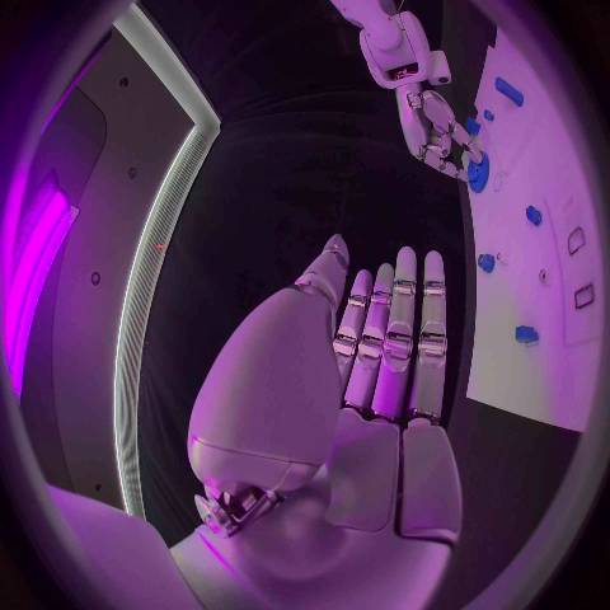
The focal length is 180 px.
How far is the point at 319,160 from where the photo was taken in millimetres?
719

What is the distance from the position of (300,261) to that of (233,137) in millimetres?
1196

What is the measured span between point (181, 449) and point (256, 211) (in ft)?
3.41

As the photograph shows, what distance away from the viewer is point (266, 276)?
0.66 metres

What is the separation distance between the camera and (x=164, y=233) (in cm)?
96.8

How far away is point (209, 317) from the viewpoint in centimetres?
71.9

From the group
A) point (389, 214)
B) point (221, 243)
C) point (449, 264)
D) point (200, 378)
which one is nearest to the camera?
point (449, 264)

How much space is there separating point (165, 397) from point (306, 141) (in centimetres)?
136.1

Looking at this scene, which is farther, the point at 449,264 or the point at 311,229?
the point at 311,229

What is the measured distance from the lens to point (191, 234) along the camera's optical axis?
92.1cm

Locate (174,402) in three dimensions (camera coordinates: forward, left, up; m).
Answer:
(0.693, 0.692, -0.408)

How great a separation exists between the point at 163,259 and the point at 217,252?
2.033 feet

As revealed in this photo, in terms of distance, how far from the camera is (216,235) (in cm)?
82.5

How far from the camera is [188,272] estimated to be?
0.84m

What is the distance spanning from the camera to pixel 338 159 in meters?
0.69

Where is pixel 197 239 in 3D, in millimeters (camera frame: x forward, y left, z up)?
(882, 650, 306)

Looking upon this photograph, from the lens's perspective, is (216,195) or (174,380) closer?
(174,380)
